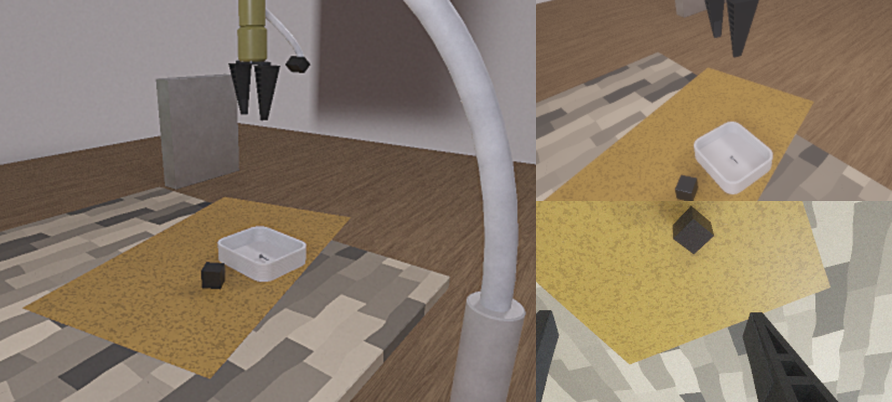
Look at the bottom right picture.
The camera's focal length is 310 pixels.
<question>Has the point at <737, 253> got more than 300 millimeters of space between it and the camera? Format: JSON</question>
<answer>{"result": true}</answer>
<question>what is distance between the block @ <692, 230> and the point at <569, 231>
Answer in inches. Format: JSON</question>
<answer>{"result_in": 6.9}</answer>
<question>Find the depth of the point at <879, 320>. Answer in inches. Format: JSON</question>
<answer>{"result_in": 24.5}</answer>
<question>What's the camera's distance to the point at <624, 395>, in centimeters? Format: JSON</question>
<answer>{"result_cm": 71.0}</answer>
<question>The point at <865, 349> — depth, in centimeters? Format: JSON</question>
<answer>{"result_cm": 68.0}</answer>
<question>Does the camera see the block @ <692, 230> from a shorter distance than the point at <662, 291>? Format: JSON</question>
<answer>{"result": true}</answer>
